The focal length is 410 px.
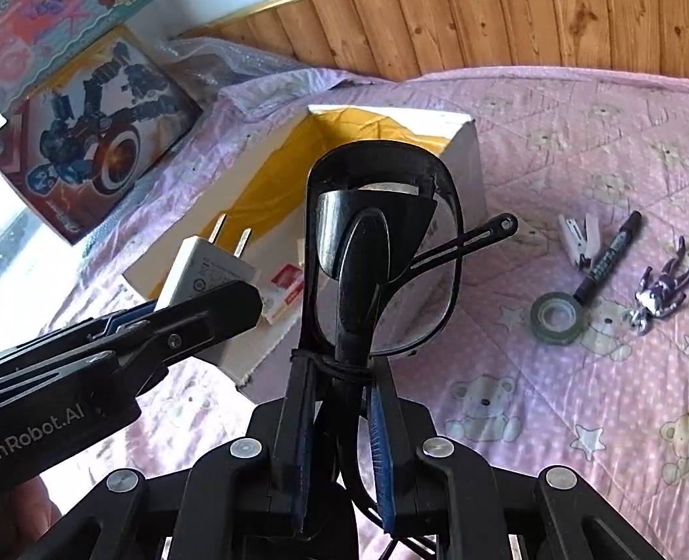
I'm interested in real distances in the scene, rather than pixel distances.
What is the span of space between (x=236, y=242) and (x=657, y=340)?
443 mm

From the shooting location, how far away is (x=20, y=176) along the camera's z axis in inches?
24.56

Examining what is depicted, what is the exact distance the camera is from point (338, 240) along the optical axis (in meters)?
0.11

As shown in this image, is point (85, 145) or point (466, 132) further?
point (85, 145)

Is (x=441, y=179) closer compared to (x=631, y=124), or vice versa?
(x=441, y=179)

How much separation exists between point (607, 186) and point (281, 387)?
1.325 feet

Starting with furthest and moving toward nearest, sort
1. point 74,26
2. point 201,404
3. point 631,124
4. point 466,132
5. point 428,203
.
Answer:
point 74,26 → point 631,124 → point 201,404 → point 466,132 → point 428,203

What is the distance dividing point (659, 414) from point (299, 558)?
0.935 ft

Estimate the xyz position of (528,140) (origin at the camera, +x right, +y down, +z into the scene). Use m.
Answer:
(0.248, -0.184, 0.482)

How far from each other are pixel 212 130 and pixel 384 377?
820mm

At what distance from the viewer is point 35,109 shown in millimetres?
621

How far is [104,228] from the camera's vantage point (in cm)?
68.3

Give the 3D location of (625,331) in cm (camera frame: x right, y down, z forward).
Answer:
(23.6, 4.5, 28.0)

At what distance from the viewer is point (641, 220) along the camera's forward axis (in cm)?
33.2

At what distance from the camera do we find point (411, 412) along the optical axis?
3.90 inches

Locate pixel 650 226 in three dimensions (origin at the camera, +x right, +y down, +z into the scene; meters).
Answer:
(0.315, -0.051, 0.328)

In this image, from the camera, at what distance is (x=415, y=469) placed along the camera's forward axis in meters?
0.07

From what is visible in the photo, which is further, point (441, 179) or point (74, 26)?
point (74, 26)

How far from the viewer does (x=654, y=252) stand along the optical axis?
0.31 m

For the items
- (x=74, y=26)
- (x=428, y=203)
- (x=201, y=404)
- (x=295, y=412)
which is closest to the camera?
(x=295, y=412)

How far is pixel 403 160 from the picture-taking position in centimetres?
12.2

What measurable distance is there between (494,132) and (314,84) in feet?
1.41

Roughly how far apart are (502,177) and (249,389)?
380mm
